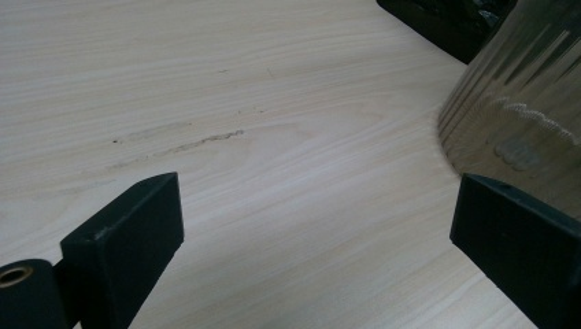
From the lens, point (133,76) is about 27 cm away.
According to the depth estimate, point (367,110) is 29 cm from the camera.
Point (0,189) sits 19 cm from the camera.
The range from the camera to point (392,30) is 39 cm.
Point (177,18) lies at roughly 34 cm from the camera.
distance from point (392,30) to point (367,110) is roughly 17 cm
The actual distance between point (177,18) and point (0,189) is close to 24 cm.
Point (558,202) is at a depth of 19 cm.
